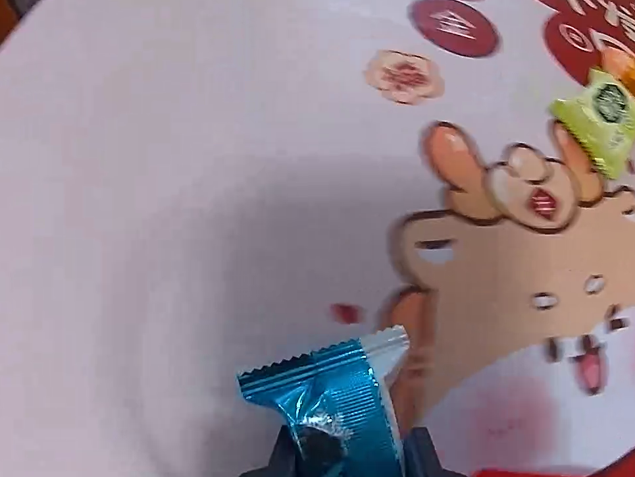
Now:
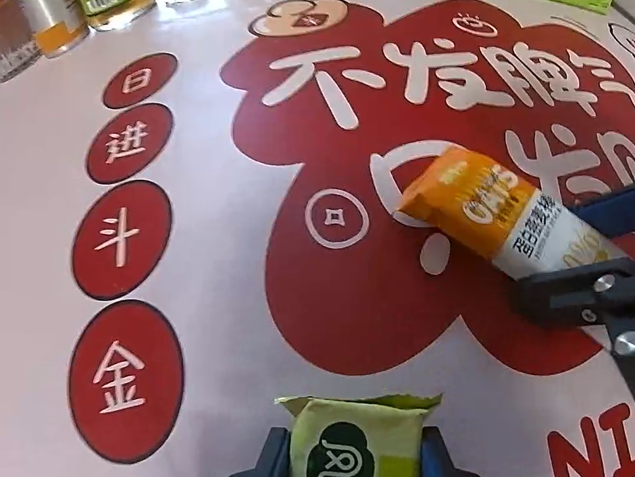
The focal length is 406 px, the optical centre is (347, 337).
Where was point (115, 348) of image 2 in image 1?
[449, 13]
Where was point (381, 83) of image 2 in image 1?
[593, 6]
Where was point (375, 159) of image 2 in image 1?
[592, 30]
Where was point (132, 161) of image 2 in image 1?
out of view
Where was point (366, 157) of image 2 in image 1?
[588, 27]
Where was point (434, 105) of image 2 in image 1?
[619, 30]
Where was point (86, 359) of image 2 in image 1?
[425, 8]
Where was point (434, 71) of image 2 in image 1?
[620, 18]
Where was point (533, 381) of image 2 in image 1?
out of view
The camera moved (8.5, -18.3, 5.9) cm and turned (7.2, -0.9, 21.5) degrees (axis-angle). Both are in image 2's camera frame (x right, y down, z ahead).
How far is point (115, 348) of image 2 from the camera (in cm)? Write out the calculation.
Same point in image 1: (449, 13)
Lens distortion: too large to triangulate
Estimated depth ≈ 14.1 cm
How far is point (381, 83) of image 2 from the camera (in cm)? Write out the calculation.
Same point in image 1: (593, 6)
Lens distortion: too large to triangulate
Estimated depth ≈ 18.9 cm
